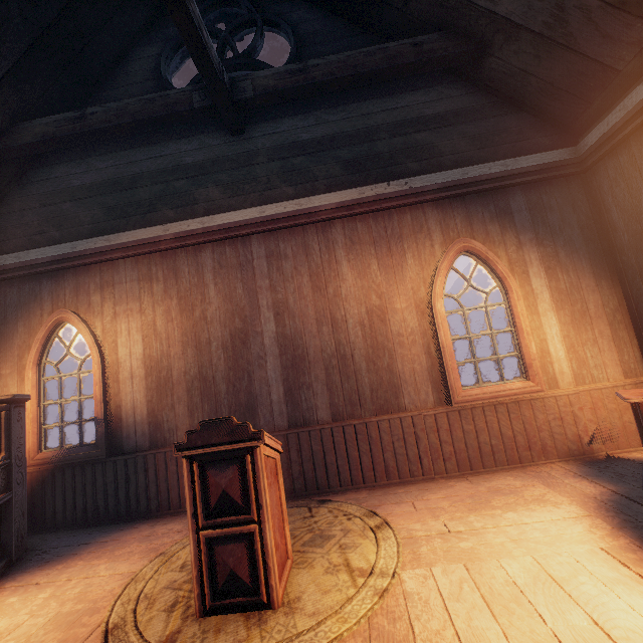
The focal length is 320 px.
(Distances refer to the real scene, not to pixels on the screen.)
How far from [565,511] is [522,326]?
221cm

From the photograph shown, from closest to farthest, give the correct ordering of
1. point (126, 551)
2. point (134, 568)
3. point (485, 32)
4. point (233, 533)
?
point (233, 533) < point (134, 568) < point (126, 551) < point (485, 32)

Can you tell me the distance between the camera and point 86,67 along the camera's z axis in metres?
5.22

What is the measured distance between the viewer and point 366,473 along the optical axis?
421cm

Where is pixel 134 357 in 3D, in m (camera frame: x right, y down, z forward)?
(-2.77, 0.53, 4.75)

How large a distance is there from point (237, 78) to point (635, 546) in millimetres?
6630

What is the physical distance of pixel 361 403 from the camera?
4.39 m

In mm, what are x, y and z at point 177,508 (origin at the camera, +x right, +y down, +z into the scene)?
(-1951, 2536, 4352)

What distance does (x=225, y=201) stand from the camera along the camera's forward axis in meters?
5.03

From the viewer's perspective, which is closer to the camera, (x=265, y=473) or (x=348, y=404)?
(x=265, y=473)

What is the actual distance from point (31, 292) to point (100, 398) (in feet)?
6.96

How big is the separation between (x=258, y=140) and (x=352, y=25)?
2.49 m

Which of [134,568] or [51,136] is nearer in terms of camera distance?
[134,568]

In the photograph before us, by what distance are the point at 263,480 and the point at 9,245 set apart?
5.99m

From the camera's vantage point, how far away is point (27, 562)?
358 cm

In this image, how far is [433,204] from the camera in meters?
4.70

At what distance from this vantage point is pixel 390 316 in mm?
4520

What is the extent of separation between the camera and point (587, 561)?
2230mm

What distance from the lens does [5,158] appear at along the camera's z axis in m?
5.01

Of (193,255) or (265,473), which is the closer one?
(265,473)

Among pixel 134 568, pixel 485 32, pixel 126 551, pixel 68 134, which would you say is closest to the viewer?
pixel 134 568

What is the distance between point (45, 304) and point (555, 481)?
23.9 feet

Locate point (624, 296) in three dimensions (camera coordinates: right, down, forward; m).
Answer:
(4.04, -0.33, 4.29)
